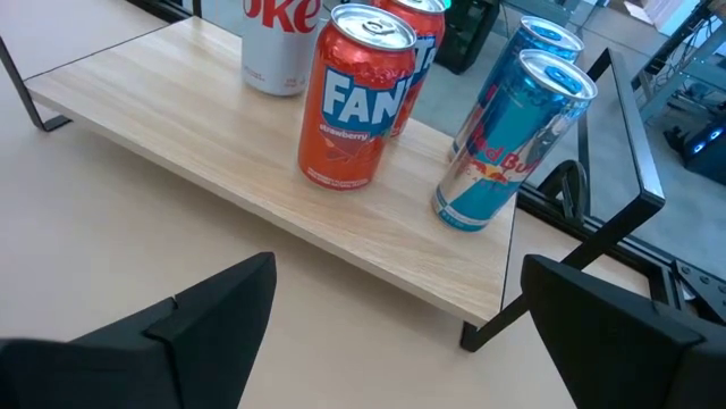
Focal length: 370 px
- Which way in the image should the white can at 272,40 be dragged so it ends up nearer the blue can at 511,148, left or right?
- right
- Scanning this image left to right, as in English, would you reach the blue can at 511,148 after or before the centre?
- after
